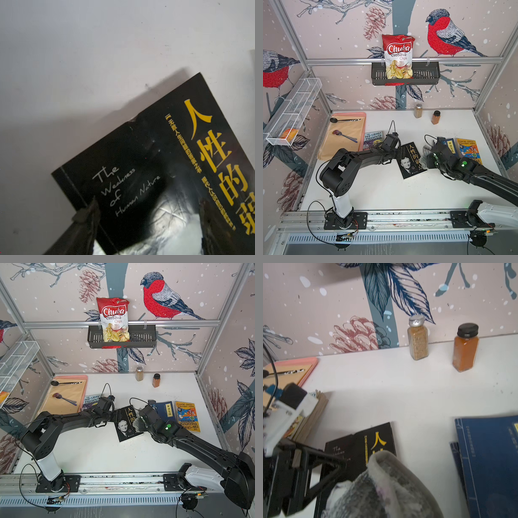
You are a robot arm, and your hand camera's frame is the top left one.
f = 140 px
Pointing the fingers straight at the cover at x=142, y=154 calls for a shift of 0.1 inches to the left and 0.7 inches up.
The forward offset of the cover at x=142, y=154 from the gripper's fingertips along the gripper's axis is 1.1 inches.
